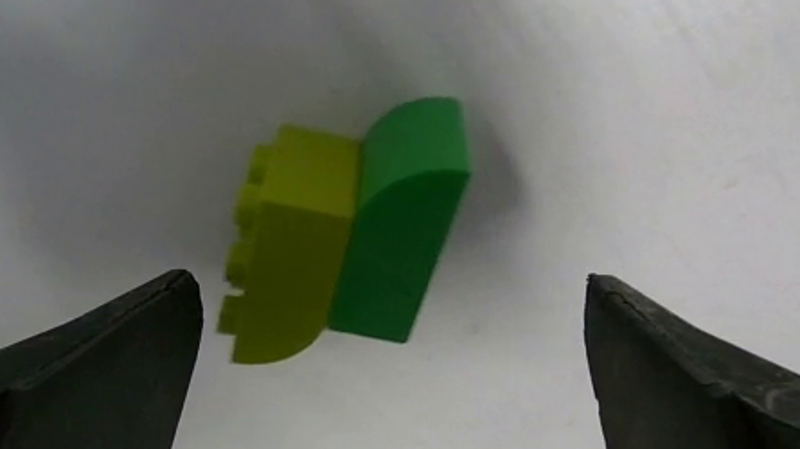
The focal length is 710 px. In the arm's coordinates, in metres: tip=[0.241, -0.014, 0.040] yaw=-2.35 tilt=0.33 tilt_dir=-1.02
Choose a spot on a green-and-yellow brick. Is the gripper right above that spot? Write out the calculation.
Green-and-yellow brick: pixel (347, 245)
Going straight down, the gripper lands at: (388, 283)
Error right in the picture: about -0.008 m
Error up in the picture: about 0.010 m
Picture right, in the arm's axes = (cos(yaw), sin(yaw)) = (cos(-2.35), sin(-2.35)) = (-0.703, -0.711)
Picture up, in the arm's axes = (-sin(yaw), cos(yaw)) = (0.711, -0.703)
Move = error right * picture right + error up * picture up = -0.008 * (-0.703, -0.711) + 0.010 * (0.711, -0.703) = (0.013, -0.001) m
New position = tip + move = (0.241, -0.014) + (0.013, -0.001) = (0.254, -0.015) m
Distance to move = sqrt(0.013^2 + (-0.001)^2) = 0.013 m
Lined up (within 0.02 m)? 0.013 < 0.02, so yes
